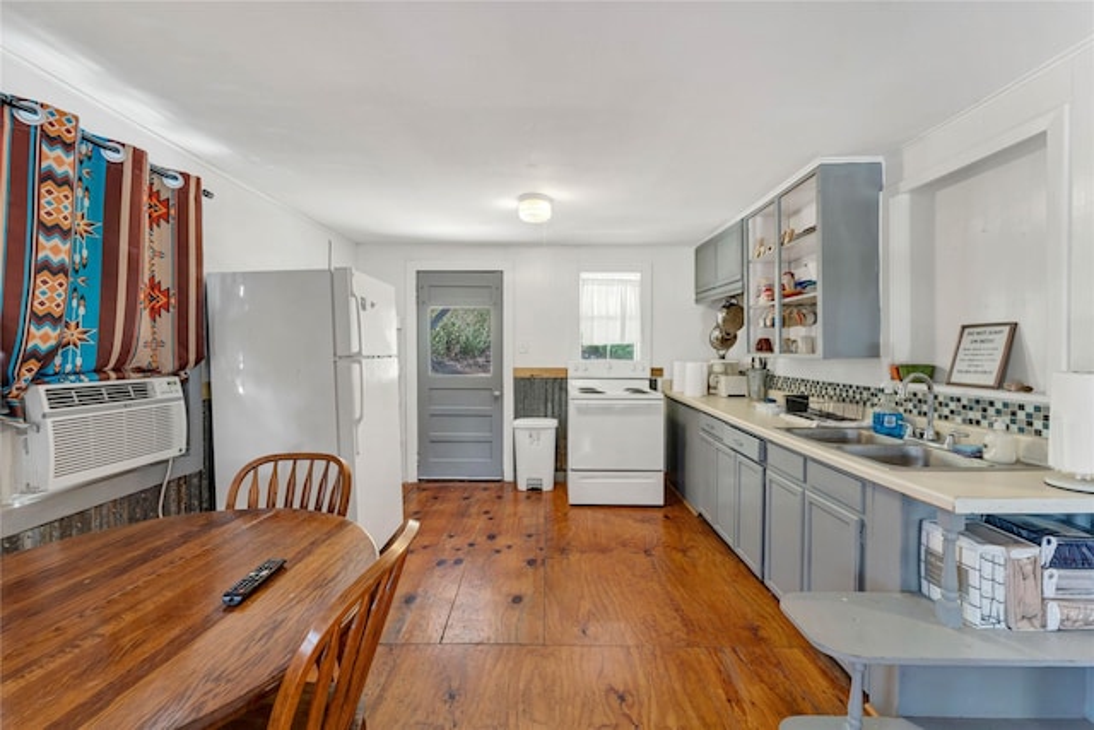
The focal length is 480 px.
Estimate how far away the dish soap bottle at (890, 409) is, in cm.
228.9
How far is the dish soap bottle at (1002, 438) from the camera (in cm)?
178.3
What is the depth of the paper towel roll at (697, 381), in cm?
396.7
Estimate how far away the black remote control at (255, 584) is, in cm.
114.9
